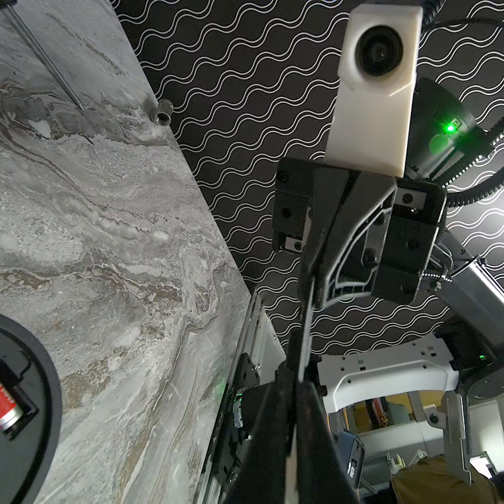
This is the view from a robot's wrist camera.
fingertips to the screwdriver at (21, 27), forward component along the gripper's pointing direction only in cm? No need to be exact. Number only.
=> 30
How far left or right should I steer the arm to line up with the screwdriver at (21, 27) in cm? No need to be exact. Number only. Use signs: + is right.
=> -29
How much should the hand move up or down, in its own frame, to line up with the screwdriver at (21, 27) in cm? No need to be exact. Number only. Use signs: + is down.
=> -14
